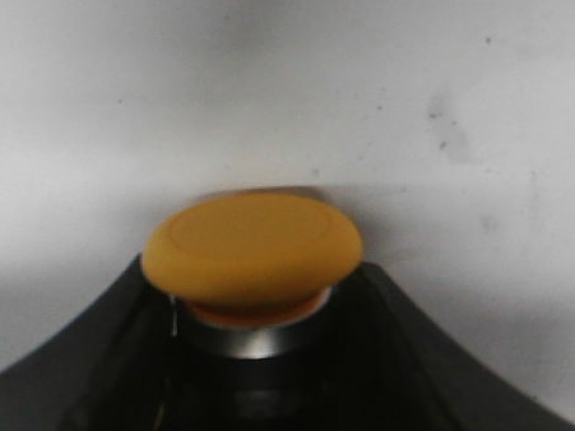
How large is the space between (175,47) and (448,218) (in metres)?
0.067

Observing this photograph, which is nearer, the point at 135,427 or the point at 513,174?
the point at 135,427

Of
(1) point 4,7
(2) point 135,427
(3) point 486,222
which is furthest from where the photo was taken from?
(3) point 486,222

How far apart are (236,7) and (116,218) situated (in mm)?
49

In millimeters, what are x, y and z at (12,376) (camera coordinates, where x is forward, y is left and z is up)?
(76, 33, -19)

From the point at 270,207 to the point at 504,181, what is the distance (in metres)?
0.051

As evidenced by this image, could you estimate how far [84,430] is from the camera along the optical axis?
0.069m

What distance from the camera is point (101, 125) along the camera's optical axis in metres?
0.123

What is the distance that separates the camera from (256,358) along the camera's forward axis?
10.5cm

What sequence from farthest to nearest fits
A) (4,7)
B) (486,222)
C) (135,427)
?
(486,222) > (4,7) > (135,427)

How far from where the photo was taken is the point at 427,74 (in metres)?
0.126

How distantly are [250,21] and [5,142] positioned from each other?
0.054m

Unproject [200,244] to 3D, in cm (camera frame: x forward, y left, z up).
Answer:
(10.8, 1.5, -0.5)

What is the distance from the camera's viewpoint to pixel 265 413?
4.27 inches

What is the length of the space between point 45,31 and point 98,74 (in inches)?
0.50

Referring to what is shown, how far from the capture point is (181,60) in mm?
121

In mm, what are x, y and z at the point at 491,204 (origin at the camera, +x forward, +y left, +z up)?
(135, -43, 2)

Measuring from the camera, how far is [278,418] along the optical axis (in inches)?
4.28

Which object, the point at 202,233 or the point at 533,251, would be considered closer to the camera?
the point at 202,233

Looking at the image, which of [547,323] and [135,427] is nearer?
[135,427]

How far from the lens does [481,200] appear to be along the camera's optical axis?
0.134 metres

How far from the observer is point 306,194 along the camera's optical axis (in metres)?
0.131

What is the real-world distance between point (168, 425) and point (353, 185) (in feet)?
0.190
